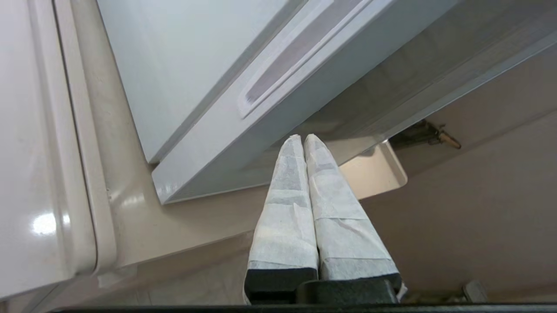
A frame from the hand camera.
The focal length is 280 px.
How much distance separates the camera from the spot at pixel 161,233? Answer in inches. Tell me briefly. The camera sees the spot at pixel 161,233 at a depth of 12.2 in.
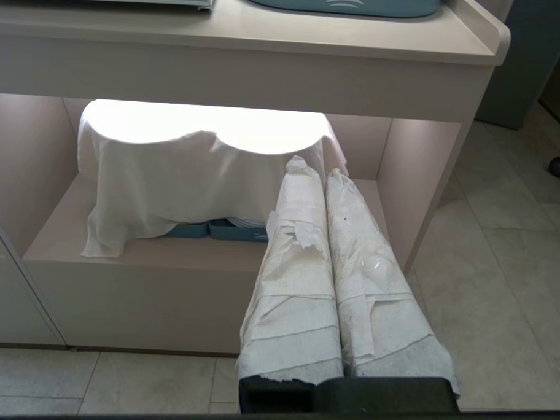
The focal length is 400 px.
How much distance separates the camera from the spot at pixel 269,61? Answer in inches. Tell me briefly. The camera sees the spot at pixel 269,61 at a depth of 21.7 in.
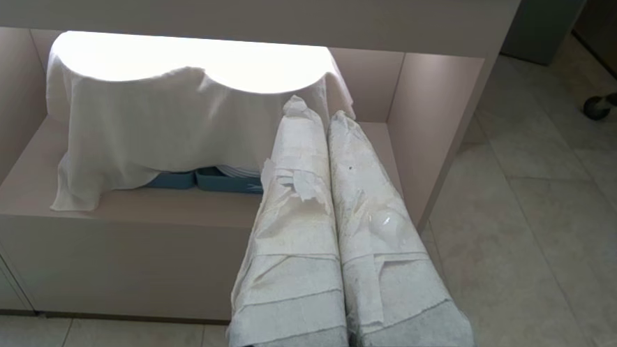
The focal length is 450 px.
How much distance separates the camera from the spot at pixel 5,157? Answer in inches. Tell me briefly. The camera sees the spot at pixel 5,157 at a depth of 34.9 in.
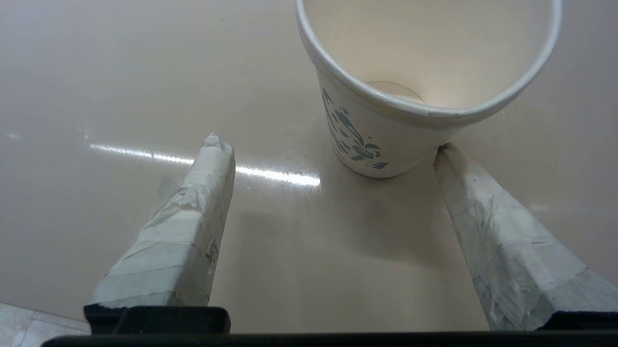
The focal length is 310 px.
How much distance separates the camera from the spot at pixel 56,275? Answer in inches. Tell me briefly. The camera sees the spot at pixel 56,275 at a depth of 6.4 in.
